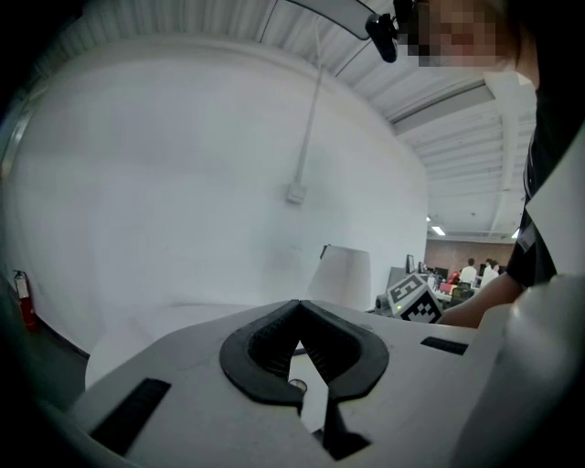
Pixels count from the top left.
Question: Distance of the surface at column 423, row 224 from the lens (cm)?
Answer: 139.4 centimetres or so.

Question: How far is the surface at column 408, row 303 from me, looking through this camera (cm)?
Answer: That's 14.5 centimetres.

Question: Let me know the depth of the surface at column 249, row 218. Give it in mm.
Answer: The surface at column 249, row 218 sits about 600 millimetres away.

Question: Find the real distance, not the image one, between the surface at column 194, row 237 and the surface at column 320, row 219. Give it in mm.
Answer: Straight line: 618 millimetres.

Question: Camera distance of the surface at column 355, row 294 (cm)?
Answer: Roughly 34.8 centimetres from the viewpoint.

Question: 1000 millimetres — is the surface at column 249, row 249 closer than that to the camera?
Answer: yes

